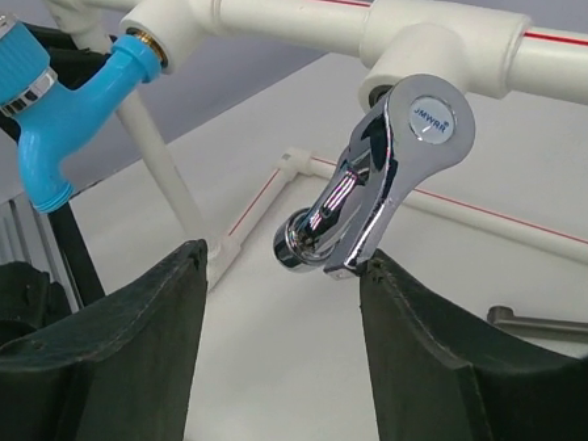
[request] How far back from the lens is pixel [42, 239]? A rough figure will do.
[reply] roughly 72 centimetres
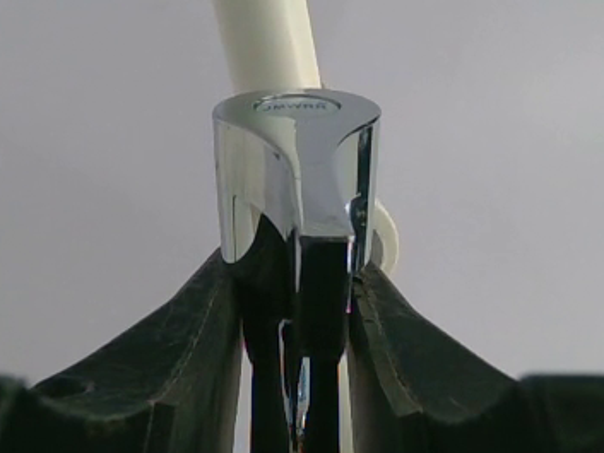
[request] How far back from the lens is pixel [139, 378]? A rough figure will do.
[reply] roughly 8 centimetres
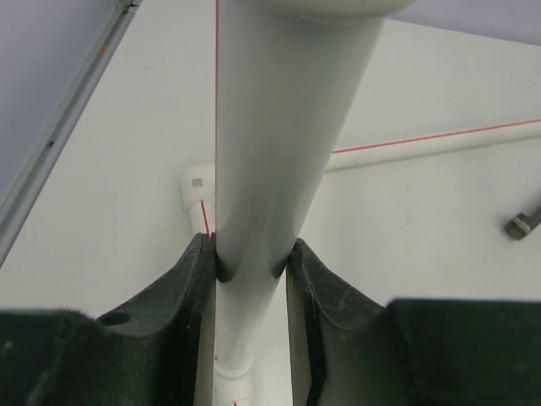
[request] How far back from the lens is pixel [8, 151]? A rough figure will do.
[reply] roughly 44 centimetres
